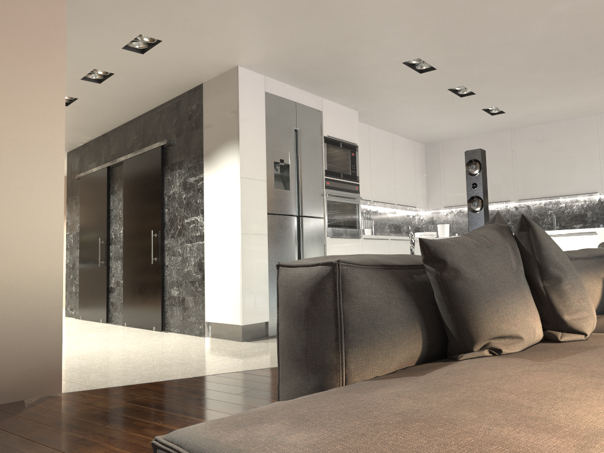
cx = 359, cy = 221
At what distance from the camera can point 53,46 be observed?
2992 mm

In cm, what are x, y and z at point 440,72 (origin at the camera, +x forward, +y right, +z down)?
(507, 80, -146)

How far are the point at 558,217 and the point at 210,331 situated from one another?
4.97m

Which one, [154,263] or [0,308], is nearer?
[0,308]

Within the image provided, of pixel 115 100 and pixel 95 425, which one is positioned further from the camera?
pixel 115 100

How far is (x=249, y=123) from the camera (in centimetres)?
480

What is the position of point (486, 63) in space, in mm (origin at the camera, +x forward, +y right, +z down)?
(4886, 1200, -1487)

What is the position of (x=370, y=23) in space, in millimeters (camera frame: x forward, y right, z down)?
(3988, 87, -1522)

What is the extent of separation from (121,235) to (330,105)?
3058 millimetres

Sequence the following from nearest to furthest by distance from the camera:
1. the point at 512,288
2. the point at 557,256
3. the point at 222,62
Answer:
the point at 512,288 → the point at 557,256 → the point at 222,62

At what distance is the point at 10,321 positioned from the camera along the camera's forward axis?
274 centimetres

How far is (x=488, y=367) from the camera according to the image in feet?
3.84

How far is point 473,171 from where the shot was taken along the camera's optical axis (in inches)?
113

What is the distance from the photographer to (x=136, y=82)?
200 inches

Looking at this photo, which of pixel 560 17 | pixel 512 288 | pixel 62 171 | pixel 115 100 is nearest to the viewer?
pixel 512 288

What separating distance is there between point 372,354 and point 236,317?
11.6ft

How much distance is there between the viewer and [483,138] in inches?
302

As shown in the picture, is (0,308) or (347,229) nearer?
(0,308)

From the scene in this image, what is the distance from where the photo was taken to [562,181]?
7.00 m

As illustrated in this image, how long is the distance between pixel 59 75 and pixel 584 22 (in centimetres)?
375

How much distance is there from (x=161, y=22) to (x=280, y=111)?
4.98ft

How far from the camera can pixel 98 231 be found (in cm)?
687

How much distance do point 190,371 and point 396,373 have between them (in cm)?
247
